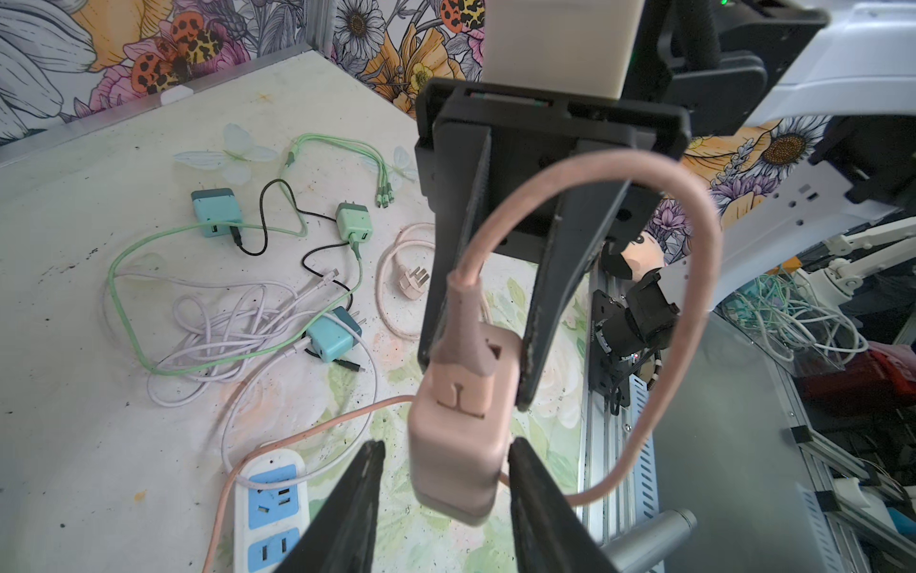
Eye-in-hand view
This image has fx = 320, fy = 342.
> Which way, and how far, should the hand shift sideways to be centered on the pink charger at (x=456, y=456)?
0.3 cm right.
